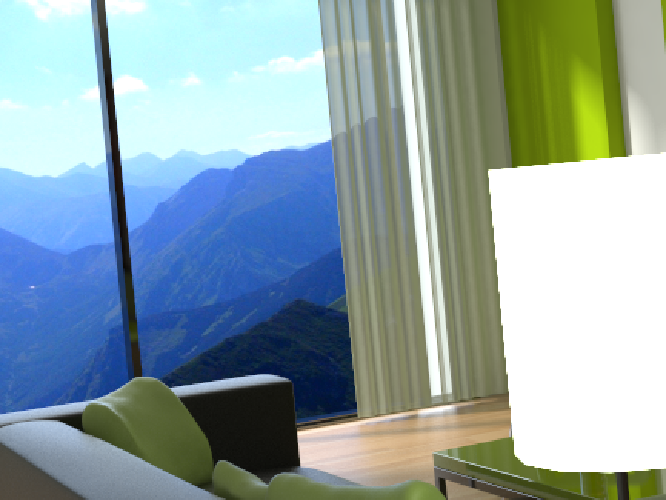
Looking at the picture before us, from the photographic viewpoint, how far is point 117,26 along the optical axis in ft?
42.0

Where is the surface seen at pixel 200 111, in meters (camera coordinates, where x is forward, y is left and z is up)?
(12.95, 1.26, 1.32)

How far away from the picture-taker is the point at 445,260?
7213mm

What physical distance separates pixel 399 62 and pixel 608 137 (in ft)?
3.82

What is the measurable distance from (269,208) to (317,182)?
52cm

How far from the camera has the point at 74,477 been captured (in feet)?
10.5

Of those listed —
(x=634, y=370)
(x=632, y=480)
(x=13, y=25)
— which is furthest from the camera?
(x=13, y=25)

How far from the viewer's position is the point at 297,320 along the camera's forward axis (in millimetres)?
13087

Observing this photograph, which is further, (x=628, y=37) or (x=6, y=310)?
(x=6, y=310)

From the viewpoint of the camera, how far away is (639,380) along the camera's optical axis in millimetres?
1729

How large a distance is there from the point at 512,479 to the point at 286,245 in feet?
29.9

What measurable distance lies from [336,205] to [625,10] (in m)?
6.55

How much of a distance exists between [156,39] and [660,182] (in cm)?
1150

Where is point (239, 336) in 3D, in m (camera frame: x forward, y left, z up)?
(13.07, 0.90, -0.82)

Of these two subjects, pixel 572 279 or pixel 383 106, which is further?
pixel 383 106

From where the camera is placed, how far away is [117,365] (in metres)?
12.9

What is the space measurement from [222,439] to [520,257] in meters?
2.70

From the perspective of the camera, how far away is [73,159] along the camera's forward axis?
12734 mm

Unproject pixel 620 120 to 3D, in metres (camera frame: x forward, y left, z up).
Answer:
(6.76, -1.43, 0.64)

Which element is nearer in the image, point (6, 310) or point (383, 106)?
point (383, 106)

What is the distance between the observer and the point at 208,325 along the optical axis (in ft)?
42.8

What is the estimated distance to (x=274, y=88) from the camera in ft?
42.6

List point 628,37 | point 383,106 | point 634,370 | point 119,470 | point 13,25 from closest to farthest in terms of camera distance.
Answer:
point 634,370 → point 119,470 → point 628,37 → point 383,106 → point 13,25
